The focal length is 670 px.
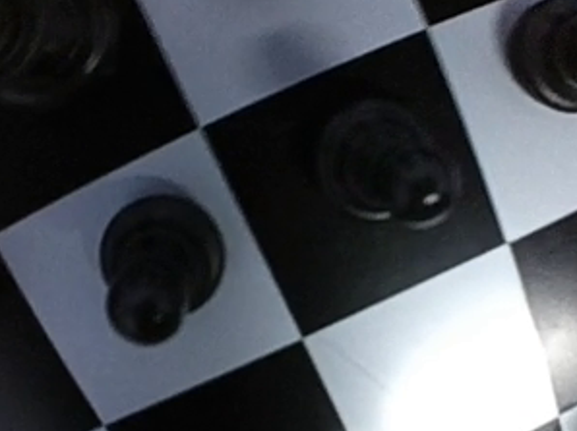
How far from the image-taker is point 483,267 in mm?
90

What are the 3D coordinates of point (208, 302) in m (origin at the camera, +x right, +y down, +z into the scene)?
(-0.011, 0.012, 0.087)

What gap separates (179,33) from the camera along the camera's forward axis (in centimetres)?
8.0

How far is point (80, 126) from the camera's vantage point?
8.1 cm

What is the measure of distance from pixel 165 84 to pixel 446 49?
1.41 inches

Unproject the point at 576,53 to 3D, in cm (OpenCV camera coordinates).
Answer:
(3.4, -2.0, 7.3)

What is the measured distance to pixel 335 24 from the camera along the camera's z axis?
81 millimetres

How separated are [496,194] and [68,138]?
57 millimetres

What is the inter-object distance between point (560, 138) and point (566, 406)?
4.3 centimetres

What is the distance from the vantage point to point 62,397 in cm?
8.8

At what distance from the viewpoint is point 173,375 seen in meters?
0.089

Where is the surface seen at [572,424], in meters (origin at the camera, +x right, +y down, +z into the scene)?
(0.046, 0.033, 0.098)

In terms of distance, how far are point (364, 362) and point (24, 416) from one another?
0.165 feet

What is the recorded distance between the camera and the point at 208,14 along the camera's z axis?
3.12 inches

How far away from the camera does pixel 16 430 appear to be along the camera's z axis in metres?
0.089

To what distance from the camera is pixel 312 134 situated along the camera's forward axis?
84 millimetres

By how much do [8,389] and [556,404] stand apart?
0.084 meters
